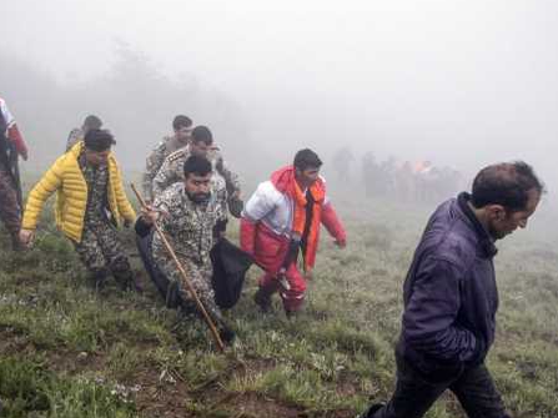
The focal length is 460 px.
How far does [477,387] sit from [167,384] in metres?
2.96

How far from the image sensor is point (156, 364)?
5.05 meters

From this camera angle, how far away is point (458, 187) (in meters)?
39.2

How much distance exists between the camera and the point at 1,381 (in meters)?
3.93

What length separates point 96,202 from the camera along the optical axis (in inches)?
272

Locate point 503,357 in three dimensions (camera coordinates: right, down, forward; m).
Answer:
(3.75, 2.49, 7.89)

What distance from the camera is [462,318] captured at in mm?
3353

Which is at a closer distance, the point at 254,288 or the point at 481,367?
the point at 481,367

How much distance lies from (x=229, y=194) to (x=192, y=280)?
108 inches

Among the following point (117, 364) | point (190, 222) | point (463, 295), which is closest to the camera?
point (463, 295)

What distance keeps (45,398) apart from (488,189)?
4.02 metres

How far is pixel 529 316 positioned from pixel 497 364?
3885mm

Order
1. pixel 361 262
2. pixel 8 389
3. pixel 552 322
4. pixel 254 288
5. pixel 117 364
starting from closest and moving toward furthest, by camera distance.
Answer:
pixel 8 389, pixel 117 364, pixel 254 288, pixel 552 322, pixel 361 262

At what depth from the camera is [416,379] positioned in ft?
11.3

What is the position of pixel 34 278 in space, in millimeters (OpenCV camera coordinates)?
(-3710, 1060, 6794)

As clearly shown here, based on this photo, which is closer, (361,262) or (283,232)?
(283,232)

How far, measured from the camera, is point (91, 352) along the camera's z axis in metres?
5.11

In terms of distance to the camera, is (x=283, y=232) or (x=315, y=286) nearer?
(x=283, y=232)

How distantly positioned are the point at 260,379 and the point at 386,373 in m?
1.94

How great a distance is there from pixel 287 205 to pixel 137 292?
267cm

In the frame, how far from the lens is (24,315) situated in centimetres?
533

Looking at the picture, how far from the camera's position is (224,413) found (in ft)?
14.3

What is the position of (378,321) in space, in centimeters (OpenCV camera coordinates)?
(177, 200, 828)
